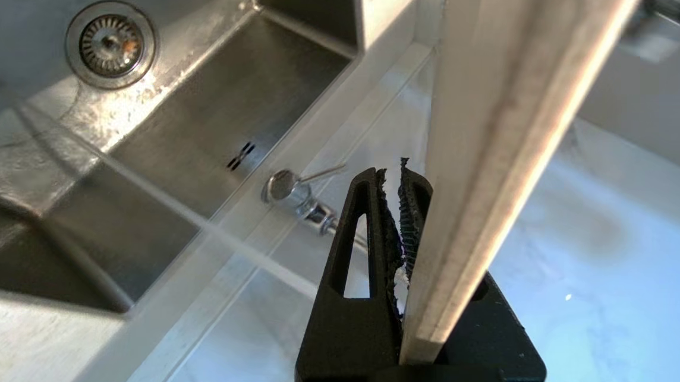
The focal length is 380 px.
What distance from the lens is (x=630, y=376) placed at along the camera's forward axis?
19.26 inches

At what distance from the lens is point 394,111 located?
690 millimetres

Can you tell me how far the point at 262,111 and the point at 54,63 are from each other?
247 mm

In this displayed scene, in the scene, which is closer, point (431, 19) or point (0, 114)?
point (0, 114)

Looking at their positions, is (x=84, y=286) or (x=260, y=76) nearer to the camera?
(x=84, y=286)

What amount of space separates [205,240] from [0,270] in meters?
0.23

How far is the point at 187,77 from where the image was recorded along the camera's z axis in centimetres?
59.4

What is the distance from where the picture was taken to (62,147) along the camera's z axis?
1.651 feet

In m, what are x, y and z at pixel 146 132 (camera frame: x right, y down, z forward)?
(-0.277, -0.084, 0.563)

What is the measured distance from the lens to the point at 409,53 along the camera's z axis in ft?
2.41

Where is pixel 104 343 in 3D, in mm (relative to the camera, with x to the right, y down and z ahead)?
(-274, 178, 453)

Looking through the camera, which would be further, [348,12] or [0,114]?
[348,12]

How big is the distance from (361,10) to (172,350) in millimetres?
546

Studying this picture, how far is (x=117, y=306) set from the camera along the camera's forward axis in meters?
0.47

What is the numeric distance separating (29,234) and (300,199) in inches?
13.45

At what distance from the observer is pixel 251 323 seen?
55.4 centimetres

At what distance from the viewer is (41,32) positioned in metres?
0.43

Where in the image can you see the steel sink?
(242, 100)
